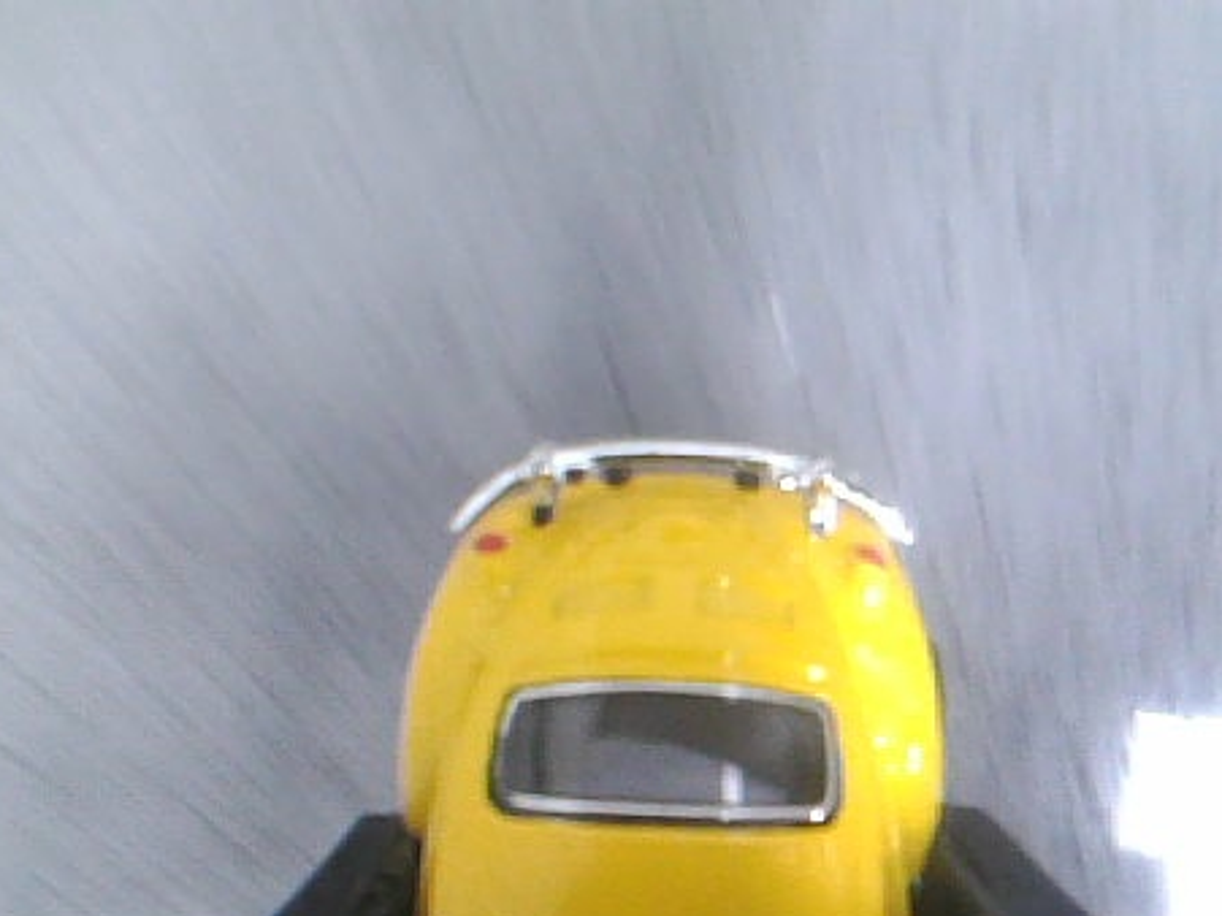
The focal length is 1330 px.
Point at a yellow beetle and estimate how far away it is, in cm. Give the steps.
Location: (673, 757)
Edges: (424, 871), (914, 871)
Size in the image = 914 - 424 = 490 px
True size ≈ 3.7 cm
Distance from the camera = focal length * true size / size in the image = 1330 * 3.7 / 490 = 10.0 cm
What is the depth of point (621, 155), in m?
0.216
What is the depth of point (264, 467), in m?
0.224
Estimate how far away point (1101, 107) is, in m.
0.204
